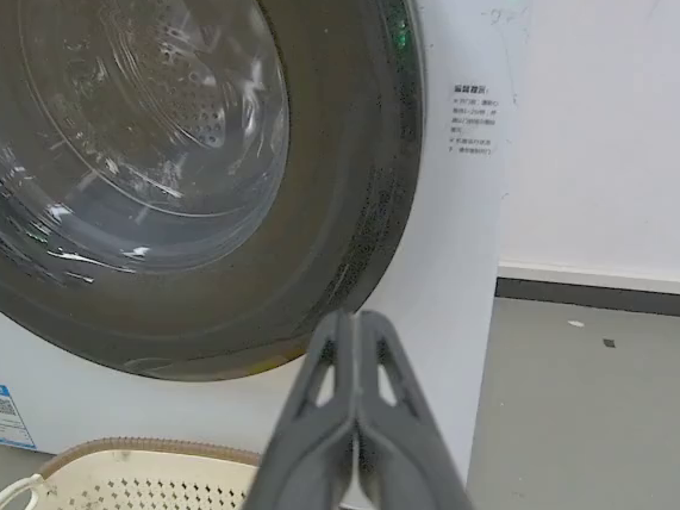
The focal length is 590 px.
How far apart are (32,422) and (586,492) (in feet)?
2.23

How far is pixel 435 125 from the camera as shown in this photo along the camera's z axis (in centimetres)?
41.0

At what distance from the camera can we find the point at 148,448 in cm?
57.4

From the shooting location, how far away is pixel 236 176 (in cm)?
50.9

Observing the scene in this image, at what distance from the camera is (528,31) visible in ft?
1.21

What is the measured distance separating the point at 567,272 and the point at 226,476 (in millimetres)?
675

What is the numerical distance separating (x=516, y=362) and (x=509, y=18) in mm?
642

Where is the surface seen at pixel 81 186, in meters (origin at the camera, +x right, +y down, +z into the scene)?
(-0.245, -0.064, 0.560)

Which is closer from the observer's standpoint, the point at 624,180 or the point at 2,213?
the point at 2,213

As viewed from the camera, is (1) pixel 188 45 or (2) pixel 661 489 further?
(2) pixel 661 489

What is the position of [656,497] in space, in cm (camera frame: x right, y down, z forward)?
(38.2, 29.2, 67.6)

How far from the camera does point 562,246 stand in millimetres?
969

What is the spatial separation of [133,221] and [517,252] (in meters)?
0.66

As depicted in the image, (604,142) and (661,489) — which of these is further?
(604,142)

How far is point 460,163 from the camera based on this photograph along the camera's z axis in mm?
419

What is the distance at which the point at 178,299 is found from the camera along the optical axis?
0.50 m

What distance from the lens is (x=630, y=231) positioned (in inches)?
36.70

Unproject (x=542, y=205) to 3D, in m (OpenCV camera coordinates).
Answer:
(0.323, -0.078, 0.942)

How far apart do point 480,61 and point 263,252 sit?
208 millimetres

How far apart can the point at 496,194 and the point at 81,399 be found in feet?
1.66

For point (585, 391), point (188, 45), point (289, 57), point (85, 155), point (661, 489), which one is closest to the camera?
point (289, 57)

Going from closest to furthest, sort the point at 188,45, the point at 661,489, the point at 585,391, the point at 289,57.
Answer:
the point at 289,57 < the point at 188,45 < the point at 661,489 < the point at 585,391

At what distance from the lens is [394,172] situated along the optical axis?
0.38 metres
